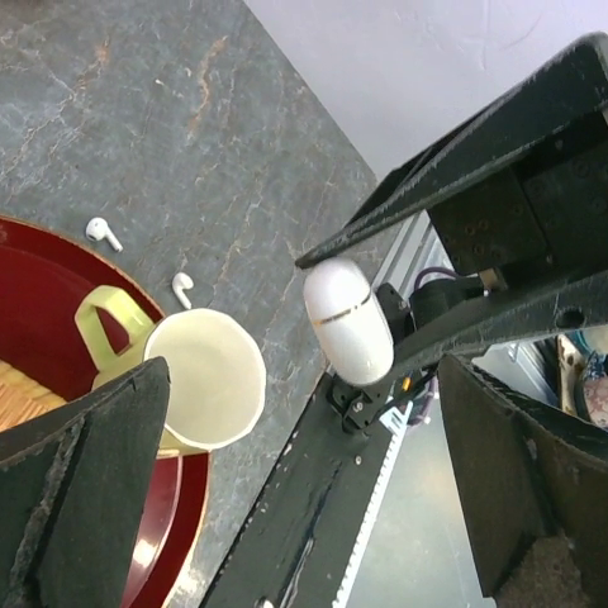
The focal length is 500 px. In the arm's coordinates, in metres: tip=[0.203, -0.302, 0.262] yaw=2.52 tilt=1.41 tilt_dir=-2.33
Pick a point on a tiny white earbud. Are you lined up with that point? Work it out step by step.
Tiny white earbud: at (96, 231)
Going straight down, the gripper lands at: (58, 473)
Offset right in the picture: about -0.015 m, ignoring height (the point only appears right of the landing spot because of the viewpoint)
Offset up in the picture: about 0.177 m
Picture right, in the arm's axes = (cos(yaw), sin(yaw)) = (cos(2.52), sin(2.52)) = (-0.813, 0.582)
Picture up, in the arm's axes = (-sin(yaw), cos(yaw)) = (-0.582, -0.813)
Move = offset right * picture right + offset up * picture up = -0.015 * (-0.813, 0.582) + 0.177 * (-0.582, -0.813) = (-0.091, -0.153) m
New position = tip + move = (0.203, -0.302) + (-0.091, -0.153) = (0.112, -0.455) m
Length of the move = sqrt((-0.091)^2 + (-0.153)^2) = 0.178 m
Lined up (within 0.02 m)? 0.178 >= 0.02, so no
